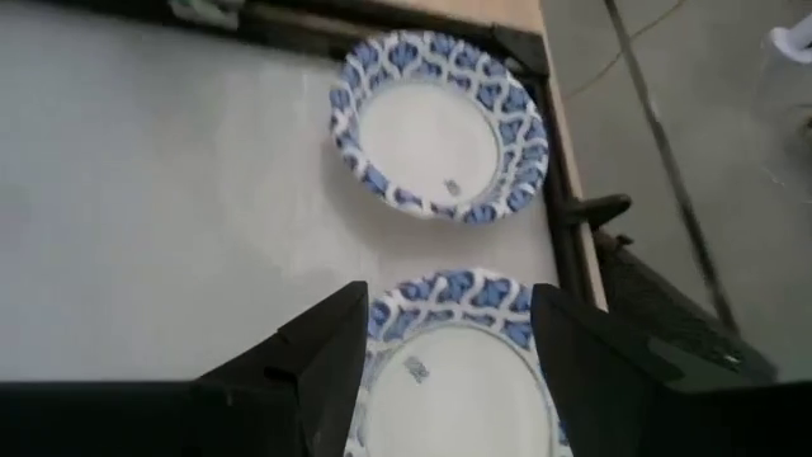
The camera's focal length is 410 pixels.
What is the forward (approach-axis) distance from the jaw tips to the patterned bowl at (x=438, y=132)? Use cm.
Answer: 29.1 centimeters
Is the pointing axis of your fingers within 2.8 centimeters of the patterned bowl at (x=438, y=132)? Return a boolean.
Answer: True
